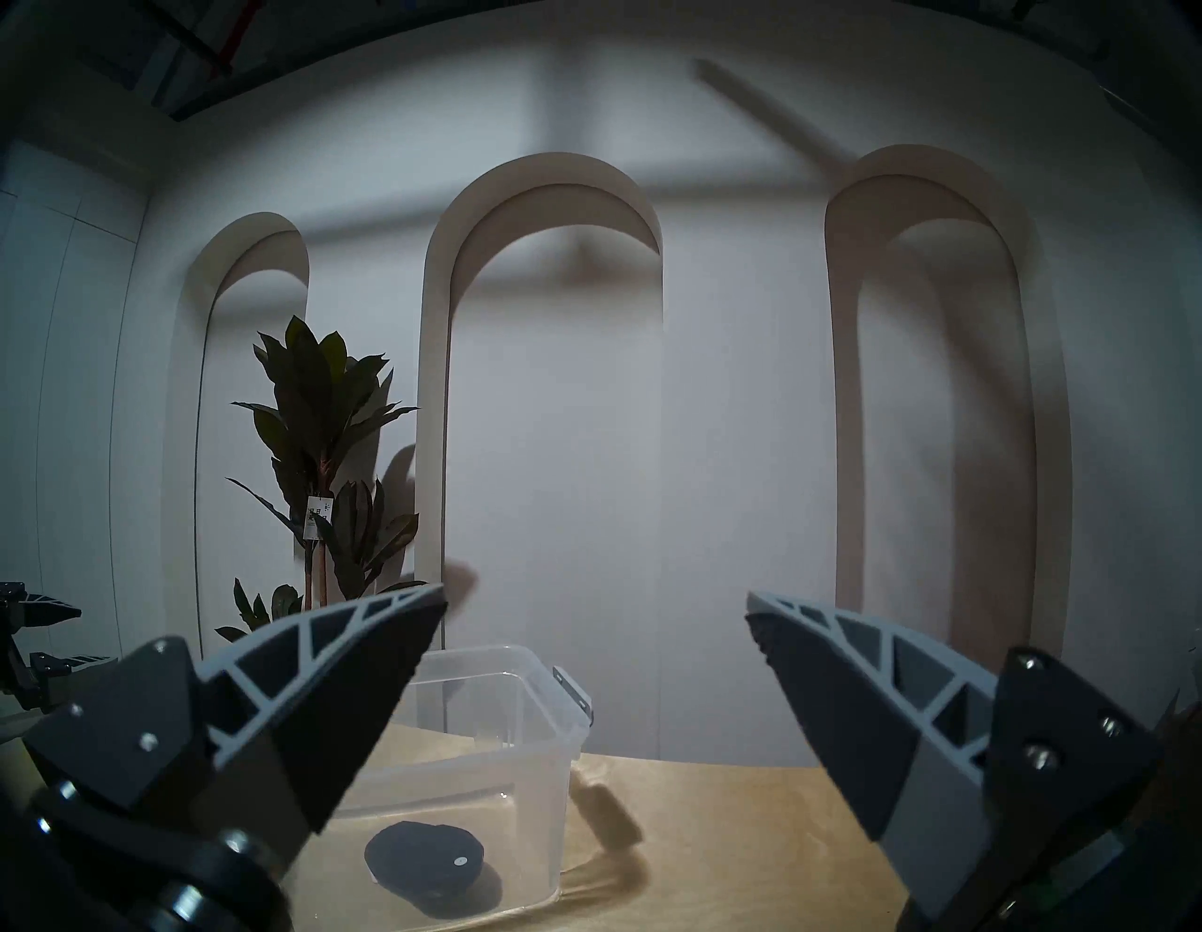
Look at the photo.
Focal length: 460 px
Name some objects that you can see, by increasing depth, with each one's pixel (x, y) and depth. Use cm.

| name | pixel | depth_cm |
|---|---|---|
| dark gray oval object | [412, 860] | 26.6 |
| clear plastic bin | [485, 742] | 45.0 |
| green potted plant | [329, 400] | 124.2 |

